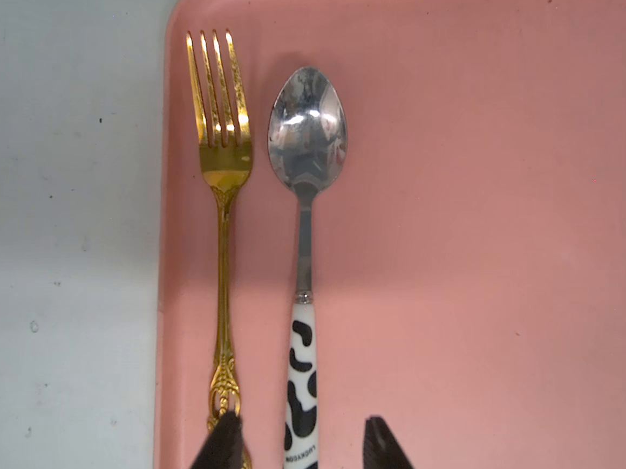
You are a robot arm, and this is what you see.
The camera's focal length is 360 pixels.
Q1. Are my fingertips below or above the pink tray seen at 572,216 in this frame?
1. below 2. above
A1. 1

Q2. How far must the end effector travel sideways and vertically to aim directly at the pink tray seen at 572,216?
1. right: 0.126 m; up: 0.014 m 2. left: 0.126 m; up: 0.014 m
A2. 1

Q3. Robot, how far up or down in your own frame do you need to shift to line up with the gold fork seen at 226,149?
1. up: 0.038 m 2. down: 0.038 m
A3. 1

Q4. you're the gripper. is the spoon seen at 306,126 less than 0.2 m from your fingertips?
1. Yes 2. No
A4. 1

